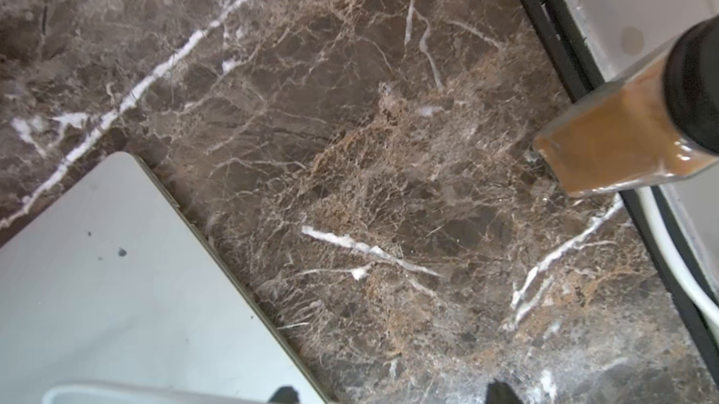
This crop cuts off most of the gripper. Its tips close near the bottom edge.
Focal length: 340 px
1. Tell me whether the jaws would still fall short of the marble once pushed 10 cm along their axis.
Yes
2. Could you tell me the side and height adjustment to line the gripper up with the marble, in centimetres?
left by 5.0, up by 7.2
